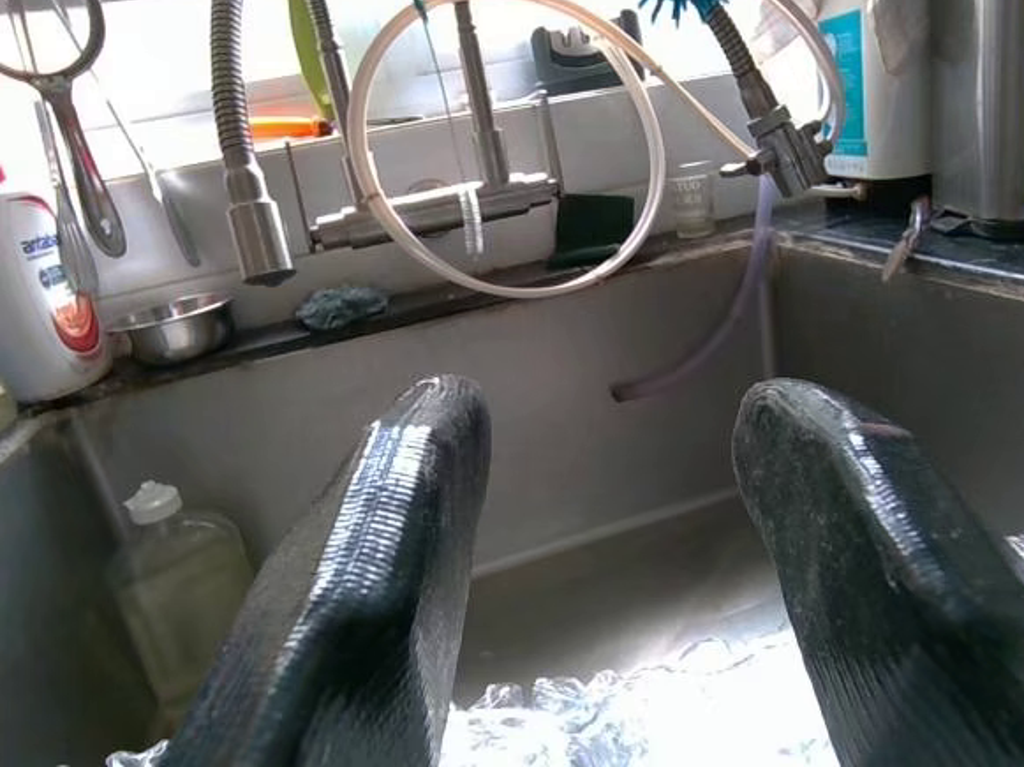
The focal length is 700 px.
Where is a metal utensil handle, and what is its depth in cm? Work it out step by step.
Position in the image: (103, 221)
Endpoints: (57, 83), (114, 256)
Span in pixels = sqrt((114 - 57)^2 + (256 - 83)^2) = 182 px
Real span ≈ 11.9 cm
Distance from the camera = focal length * real span / span in pixels = 700 * 11.9 / 182 = 45.8 cm
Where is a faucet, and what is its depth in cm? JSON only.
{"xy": [432, 212], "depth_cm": 51.8}
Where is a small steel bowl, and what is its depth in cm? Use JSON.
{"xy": [182, 330], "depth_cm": 48.6}
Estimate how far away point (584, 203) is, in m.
0.588
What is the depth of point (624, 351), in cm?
57.3
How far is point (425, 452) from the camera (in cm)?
7.2
